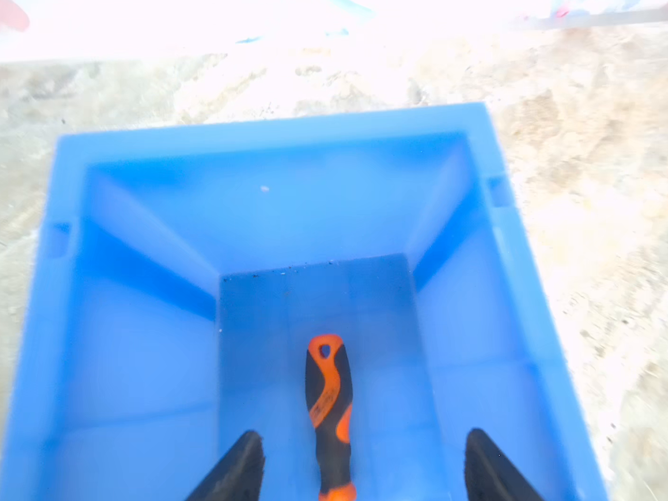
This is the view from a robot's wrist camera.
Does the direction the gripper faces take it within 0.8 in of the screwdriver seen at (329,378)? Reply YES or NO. NO
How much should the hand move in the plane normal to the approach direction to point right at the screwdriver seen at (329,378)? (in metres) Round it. Left 0.02 m / down 0.04 m
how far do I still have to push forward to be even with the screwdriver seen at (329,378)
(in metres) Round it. Around 0.06 m
